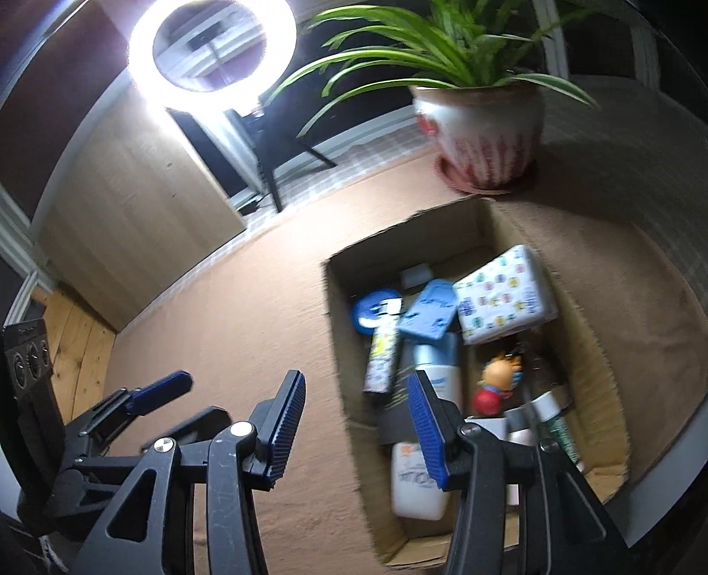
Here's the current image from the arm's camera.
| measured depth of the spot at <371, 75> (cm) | 43.5 |
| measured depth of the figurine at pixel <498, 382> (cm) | 17.9 |
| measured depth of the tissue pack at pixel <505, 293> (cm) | 17.3 |
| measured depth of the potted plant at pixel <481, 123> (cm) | 20.3 |
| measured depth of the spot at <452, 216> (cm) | 23.5 |
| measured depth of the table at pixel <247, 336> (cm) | 34.1 |
